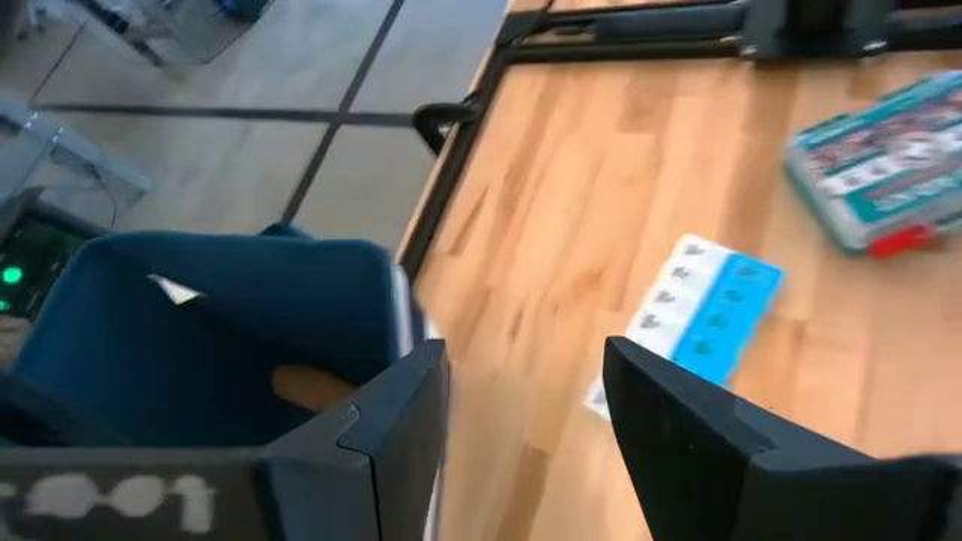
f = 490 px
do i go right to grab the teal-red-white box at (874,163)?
Yes
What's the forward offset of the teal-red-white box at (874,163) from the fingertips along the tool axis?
Around 12 inches
